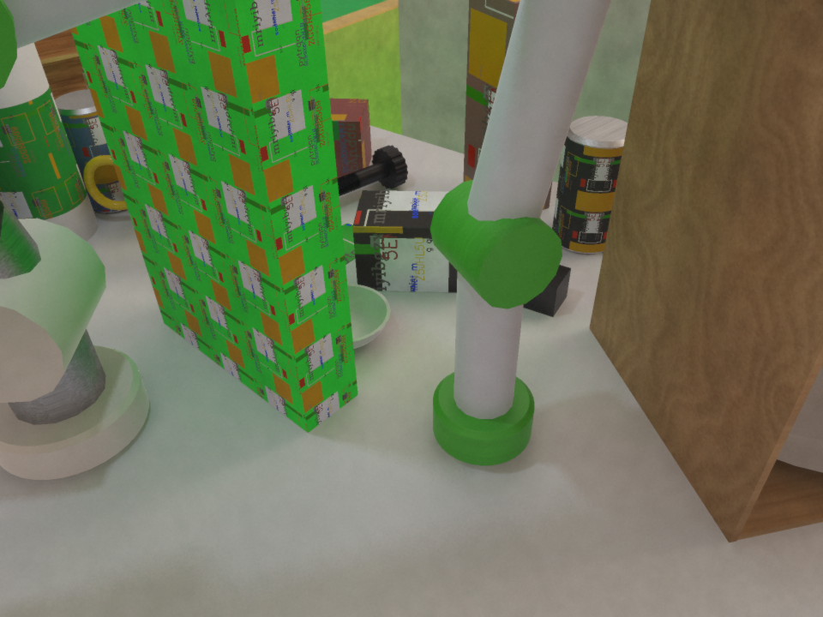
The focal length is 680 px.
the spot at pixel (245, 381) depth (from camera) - 54.0 cm
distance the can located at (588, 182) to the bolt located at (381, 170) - 24.8 cm
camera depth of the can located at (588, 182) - 63.1 cm
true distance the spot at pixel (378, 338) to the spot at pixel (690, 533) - 28.5 cm
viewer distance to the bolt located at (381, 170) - 77.3 cm
